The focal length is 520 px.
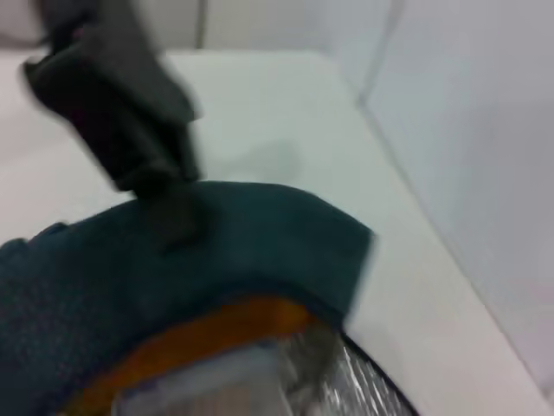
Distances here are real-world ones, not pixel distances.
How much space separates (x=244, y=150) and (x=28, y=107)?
23.2cm

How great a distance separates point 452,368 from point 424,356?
24 millimetres

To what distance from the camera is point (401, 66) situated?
492 millimetres

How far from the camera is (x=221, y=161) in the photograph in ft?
1.74

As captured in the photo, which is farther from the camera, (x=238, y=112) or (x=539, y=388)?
(x=238, y=112)

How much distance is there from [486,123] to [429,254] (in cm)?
14.9

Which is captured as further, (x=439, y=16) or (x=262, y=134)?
(x=262, y=134)

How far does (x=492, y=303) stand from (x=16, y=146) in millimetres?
471

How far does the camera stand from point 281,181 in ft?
1.74

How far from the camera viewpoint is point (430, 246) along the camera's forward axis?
1.675 feet

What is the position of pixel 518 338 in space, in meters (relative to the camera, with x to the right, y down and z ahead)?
(0.196, 0.107, 0.439)

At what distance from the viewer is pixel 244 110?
0.59 metres

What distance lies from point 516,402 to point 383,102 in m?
0.30

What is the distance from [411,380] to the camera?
1.389 feet

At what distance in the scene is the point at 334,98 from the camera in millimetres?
630

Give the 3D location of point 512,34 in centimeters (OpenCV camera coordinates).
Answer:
(15.8, -12.0, 36.4)

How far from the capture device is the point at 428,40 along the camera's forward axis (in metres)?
0.45

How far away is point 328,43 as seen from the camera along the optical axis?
0.61 metres

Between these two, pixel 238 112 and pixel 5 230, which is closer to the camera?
pixel 5 230

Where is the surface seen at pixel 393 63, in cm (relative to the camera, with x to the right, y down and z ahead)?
(10.5, -13.9, 50.2)

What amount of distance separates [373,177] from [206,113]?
19.5 centimetres
